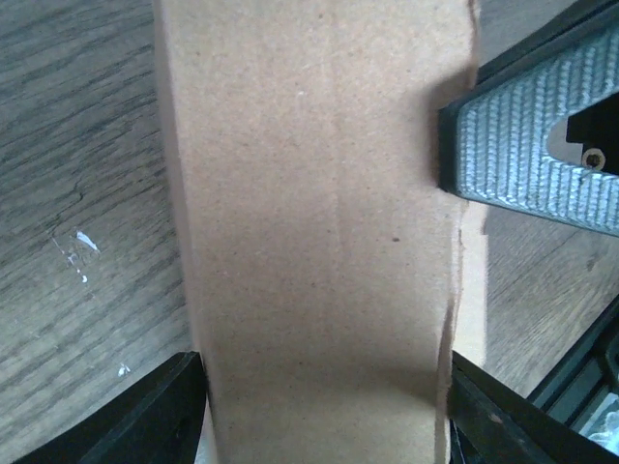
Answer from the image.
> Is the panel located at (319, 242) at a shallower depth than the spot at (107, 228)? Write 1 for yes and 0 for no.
1
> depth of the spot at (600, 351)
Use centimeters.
Approximately 31.3 cm.
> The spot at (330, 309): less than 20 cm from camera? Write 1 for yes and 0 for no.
1
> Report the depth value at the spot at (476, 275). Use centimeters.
Approximately 26.5 cm.
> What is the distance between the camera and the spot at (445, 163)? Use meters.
Approximately 0.064 m.
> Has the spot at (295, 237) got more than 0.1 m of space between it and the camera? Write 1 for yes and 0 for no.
0
